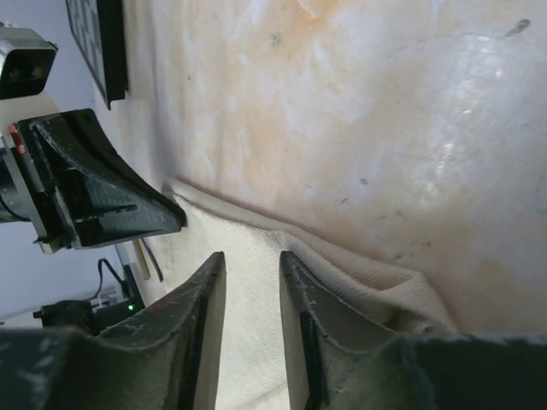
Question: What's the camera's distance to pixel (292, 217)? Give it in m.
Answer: 0.150 m

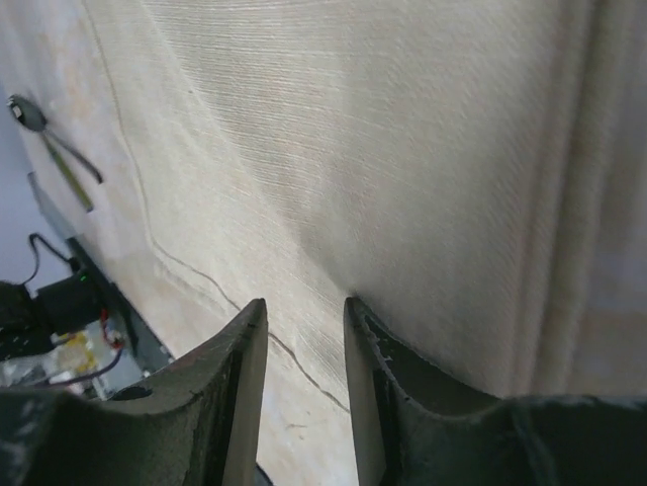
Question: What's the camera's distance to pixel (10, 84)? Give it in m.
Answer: 0.528 m

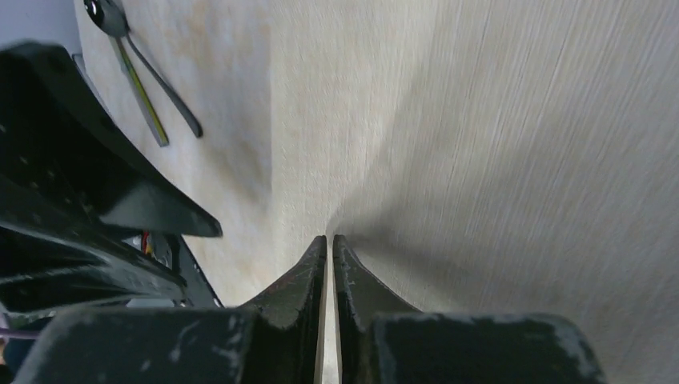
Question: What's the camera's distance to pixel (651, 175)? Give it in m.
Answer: 0.075 m

